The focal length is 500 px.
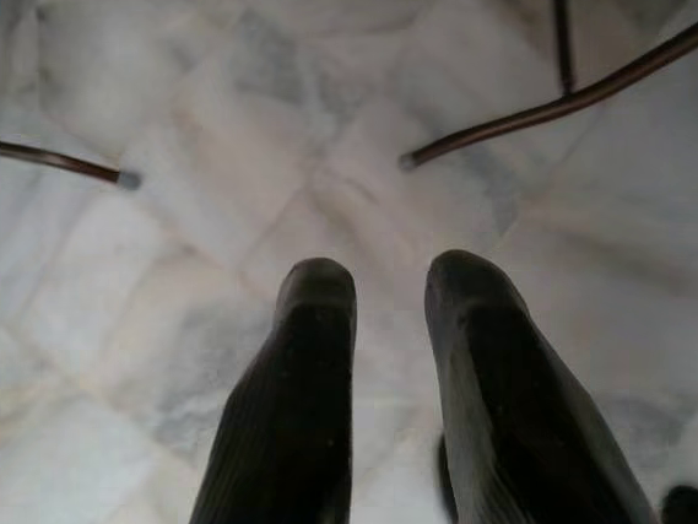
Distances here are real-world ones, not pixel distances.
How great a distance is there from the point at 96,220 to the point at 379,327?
1.545 ft

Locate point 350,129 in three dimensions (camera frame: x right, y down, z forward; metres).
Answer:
(0.001, -0.205, 0.776)

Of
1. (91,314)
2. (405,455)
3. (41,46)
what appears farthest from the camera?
(41,46)

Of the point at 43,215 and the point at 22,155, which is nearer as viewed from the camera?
the point at 22,155

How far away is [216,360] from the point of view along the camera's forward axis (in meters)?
0.700

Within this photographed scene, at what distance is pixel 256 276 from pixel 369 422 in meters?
0.253

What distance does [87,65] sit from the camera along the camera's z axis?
0.843 m

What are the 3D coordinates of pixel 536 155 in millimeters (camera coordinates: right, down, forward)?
(279, -159, 739)

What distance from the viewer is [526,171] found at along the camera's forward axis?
2.392ft

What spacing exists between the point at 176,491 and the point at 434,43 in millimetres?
770

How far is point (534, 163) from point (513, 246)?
13.7cm

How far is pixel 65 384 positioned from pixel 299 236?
0.394m

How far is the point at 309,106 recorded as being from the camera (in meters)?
0.796

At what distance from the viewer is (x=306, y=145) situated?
77.5cm

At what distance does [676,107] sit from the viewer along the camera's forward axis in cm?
79.8

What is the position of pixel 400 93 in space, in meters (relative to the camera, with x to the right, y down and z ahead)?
(0.081, -0.266, 0.789)

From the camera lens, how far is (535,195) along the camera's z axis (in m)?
0.717

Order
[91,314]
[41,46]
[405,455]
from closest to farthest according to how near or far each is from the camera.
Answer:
[405,455], [91,314], [41,46]

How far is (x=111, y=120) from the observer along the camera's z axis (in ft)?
2.696

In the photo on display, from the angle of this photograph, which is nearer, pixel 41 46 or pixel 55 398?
pixel 55 398

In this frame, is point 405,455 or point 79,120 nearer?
point 405,455

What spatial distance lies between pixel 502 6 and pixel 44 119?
784 millimetres

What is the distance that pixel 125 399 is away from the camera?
705 millimetres
